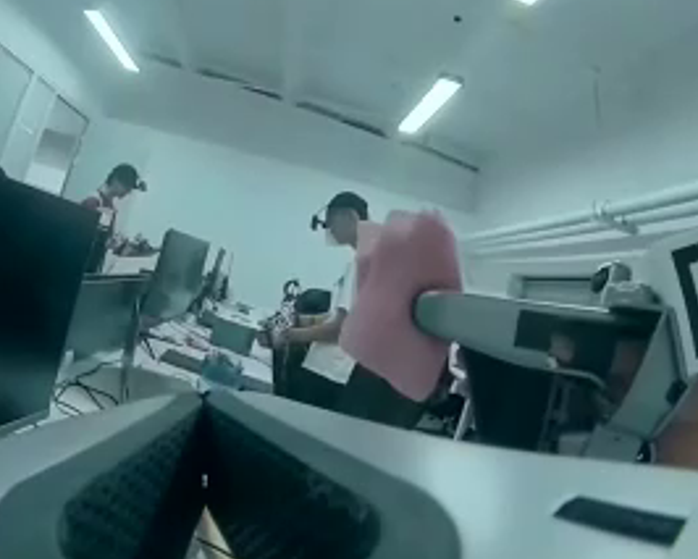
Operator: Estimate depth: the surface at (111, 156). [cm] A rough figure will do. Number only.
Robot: 441
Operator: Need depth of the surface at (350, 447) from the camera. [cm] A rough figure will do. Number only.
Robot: 9
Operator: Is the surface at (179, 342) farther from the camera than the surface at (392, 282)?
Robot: Yes.
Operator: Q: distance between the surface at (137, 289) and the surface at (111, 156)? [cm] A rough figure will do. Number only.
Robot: 429
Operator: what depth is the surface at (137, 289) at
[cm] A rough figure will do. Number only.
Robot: 124
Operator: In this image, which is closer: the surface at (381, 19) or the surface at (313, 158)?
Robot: surface at (381, 19)
